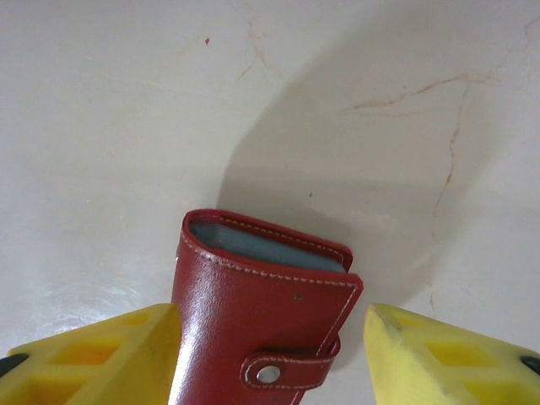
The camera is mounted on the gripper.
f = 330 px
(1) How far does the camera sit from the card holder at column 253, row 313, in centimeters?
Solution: approximately 11.8 cm
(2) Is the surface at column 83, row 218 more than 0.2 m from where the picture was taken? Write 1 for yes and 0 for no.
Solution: 0
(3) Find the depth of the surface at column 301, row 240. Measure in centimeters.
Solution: approximately 13.4 cm
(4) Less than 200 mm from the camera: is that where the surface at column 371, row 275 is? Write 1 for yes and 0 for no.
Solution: 1
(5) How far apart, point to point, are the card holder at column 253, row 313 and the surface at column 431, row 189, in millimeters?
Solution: approximately 80 mm
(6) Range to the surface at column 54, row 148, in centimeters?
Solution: approximately 14.0 cm
